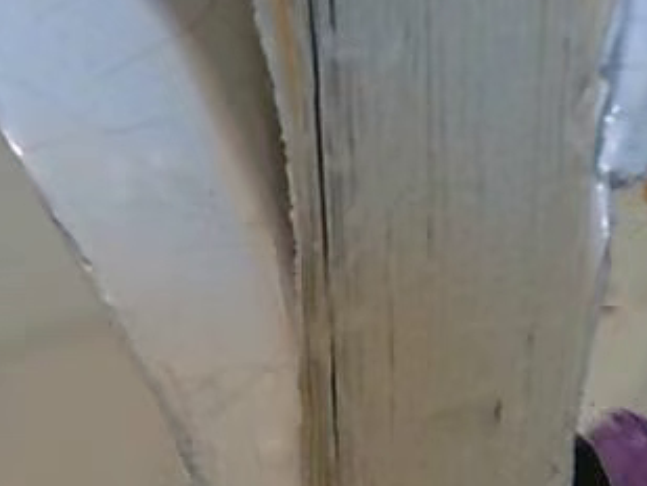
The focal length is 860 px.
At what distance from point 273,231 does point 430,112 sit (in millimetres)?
14

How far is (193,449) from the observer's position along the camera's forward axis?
60 millimetres

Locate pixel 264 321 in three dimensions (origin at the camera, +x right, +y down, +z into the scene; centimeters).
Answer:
(-0.4, 0.6, 6.1)

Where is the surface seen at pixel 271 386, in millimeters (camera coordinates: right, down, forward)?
(-4, 10, 61)

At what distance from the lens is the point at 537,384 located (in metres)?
0.06

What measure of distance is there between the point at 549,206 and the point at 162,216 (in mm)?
27

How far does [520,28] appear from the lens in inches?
2.33

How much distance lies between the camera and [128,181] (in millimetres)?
61

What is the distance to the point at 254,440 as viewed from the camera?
60 mm

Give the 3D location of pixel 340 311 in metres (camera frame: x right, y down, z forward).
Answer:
(0.001, 0.005, 0.060)

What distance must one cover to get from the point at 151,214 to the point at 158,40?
1.2 cm

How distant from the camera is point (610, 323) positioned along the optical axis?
681 mm

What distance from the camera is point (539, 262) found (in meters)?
0.06

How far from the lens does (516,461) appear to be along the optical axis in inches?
2.37

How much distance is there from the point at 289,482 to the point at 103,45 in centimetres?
3.4

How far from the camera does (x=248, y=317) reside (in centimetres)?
6.1
